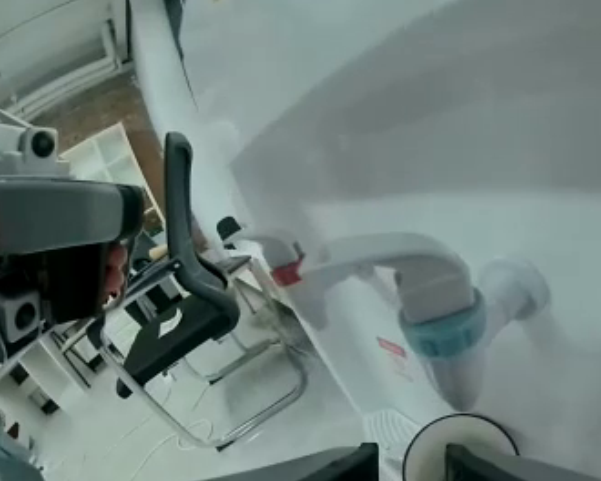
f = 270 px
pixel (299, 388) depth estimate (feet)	3
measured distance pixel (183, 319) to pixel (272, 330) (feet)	2
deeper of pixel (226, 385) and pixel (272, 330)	pixel (272, 330)
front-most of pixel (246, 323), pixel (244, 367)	pixel (244, 367)
